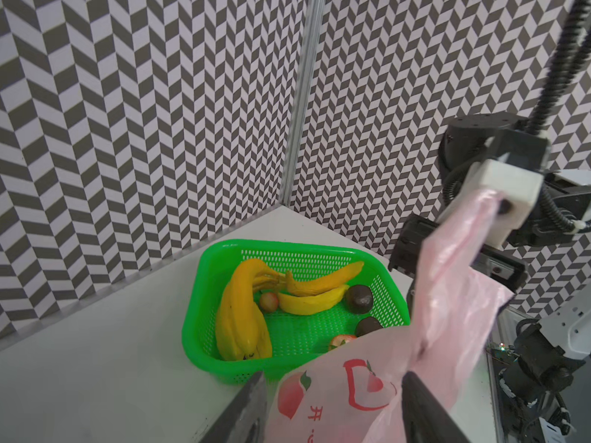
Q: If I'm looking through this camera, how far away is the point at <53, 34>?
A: About 35.1 centimeters from the camera.
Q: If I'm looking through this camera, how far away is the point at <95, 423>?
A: About 32.8 centimeters from the camera.
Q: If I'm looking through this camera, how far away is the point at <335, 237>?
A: About 76.8 centimeters from the camera.
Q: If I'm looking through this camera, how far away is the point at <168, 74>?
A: About 46.9 centimeters from the camera.
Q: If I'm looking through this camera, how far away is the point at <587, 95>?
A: About 45.6 centimeters from the camera.
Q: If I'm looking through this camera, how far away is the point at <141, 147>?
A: About 47.7 centimeters from the camera.
